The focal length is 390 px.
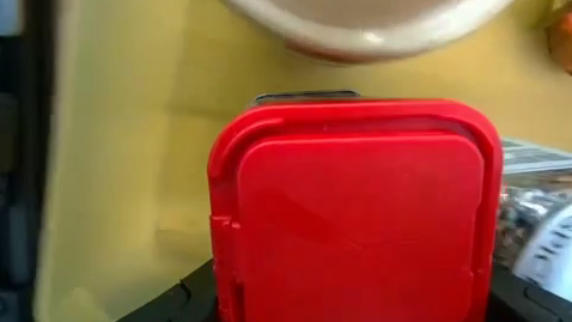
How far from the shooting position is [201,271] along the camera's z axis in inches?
3.13

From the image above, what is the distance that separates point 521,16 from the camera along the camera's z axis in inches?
6.28

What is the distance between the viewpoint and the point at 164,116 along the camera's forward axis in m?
0.173

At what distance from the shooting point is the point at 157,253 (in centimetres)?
18.3

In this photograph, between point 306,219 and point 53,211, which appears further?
point 53,211

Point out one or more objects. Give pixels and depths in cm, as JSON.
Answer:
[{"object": "yellow bin", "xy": [126, 141], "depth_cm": 17.5}, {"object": "red flip-top lid", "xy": [352, 225], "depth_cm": 6.1}]

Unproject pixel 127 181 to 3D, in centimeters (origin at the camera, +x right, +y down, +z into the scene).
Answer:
(-7.1, 0.9, 17.8)

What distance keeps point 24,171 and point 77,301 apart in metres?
0.069

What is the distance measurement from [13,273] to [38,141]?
0.056 meters

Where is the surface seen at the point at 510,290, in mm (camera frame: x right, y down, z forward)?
(41, 24, 68)

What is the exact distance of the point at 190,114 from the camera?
173mm

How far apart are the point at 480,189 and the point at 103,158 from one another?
6.34 inches

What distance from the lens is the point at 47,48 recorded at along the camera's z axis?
159 mm

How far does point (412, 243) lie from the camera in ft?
0.202

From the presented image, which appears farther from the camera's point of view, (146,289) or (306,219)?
(146,289)

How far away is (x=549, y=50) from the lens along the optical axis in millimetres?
157

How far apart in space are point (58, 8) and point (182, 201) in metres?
0.092
